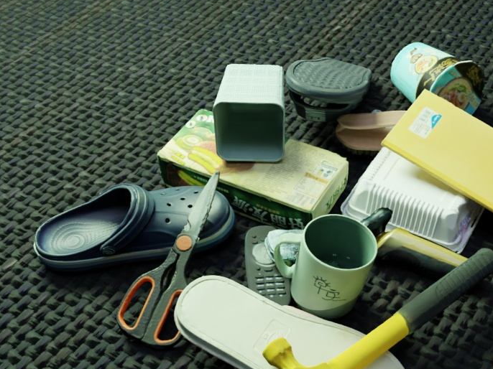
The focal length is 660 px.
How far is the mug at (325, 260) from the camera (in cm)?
75.9
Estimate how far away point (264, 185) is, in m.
0.87
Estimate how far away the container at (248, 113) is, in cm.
87.5
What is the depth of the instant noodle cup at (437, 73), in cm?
100.8
